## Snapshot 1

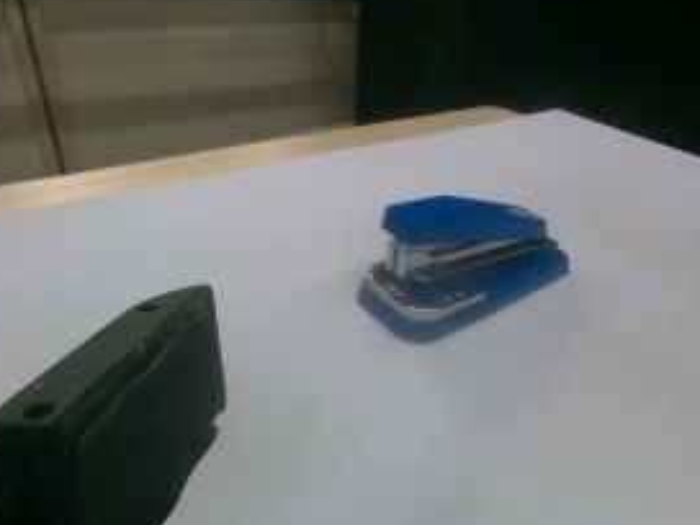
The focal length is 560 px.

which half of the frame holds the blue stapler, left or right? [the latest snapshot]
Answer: right
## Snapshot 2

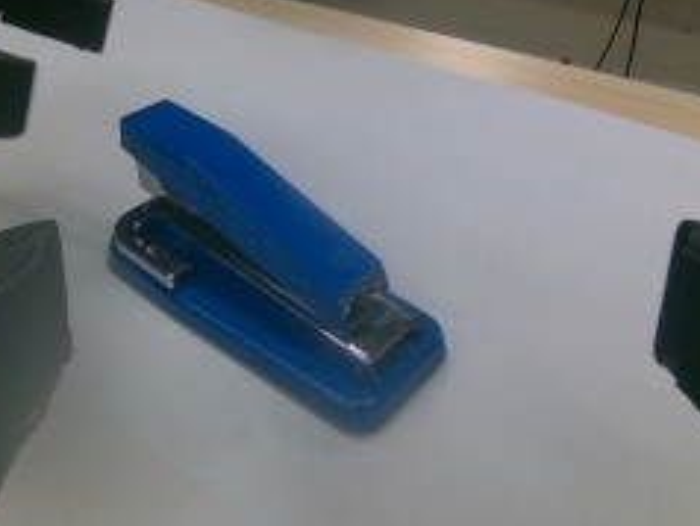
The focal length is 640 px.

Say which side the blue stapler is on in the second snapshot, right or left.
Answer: left
